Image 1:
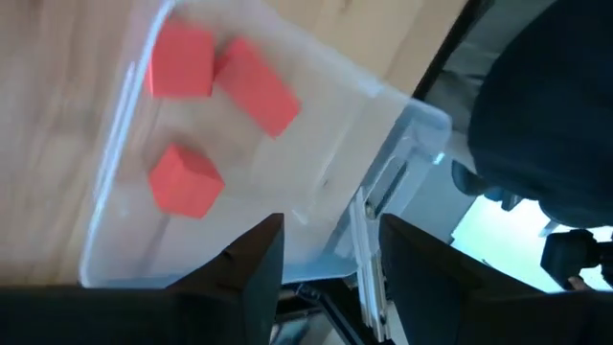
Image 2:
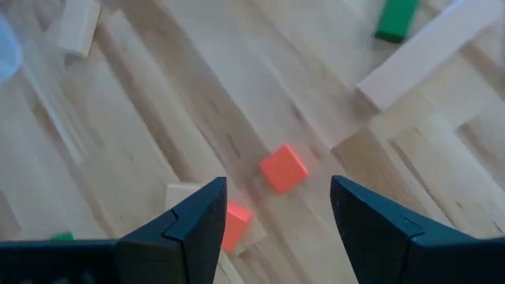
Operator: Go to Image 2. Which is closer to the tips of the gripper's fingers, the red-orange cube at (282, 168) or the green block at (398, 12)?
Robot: the red-orange cube
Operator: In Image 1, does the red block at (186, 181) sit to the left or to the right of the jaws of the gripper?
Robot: left
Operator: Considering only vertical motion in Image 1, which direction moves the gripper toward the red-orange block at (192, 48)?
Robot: up
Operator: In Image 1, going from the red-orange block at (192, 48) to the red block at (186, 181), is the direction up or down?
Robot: down
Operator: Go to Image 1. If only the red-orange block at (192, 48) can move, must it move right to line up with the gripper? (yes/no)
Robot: yes
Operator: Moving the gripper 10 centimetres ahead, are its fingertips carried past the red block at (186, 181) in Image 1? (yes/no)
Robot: yes
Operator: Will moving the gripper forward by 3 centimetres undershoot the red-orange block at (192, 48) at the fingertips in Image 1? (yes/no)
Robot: yes
